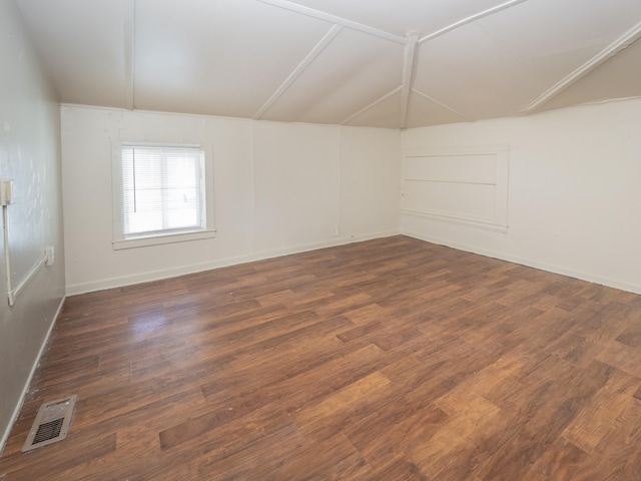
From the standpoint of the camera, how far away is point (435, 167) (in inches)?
210

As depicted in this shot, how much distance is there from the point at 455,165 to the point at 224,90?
11.1 ft

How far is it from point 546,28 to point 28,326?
3914mm

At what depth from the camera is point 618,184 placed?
3447mm

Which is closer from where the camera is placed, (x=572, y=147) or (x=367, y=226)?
(x=572, y=147)

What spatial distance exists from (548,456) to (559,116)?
3.70 m

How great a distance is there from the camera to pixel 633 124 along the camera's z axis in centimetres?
330

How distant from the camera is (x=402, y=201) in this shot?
19.7 ft

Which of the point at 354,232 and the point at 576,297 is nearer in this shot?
the point at 576,297

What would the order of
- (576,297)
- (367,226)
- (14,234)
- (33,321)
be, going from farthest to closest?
1. (367,226)
2. (576,297)
3. (33,321)
4. (14,234)

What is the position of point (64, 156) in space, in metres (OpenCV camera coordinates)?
(-2.43, -0.79, 3.25)

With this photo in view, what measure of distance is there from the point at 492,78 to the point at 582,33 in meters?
0.94

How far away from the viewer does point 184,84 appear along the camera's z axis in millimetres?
3170

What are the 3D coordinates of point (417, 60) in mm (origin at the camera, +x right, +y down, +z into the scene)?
(927, -1725, 3289)

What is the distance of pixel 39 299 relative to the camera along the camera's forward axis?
225 cm

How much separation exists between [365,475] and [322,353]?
949 millimetres

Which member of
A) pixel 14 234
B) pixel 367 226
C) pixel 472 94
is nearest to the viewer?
pixel 14 234

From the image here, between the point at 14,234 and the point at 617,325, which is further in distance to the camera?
the point at 617,325

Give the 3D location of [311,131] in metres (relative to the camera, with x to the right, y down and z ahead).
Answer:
(-0.12, -1.53, 4.83)

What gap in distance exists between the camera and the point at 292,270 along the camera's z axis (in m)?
4.13

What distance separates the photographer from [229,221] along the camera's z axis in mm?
4285

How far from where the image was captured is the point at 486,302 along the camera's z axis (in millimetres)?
3125

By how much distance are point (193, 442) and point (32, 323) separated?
1.32m
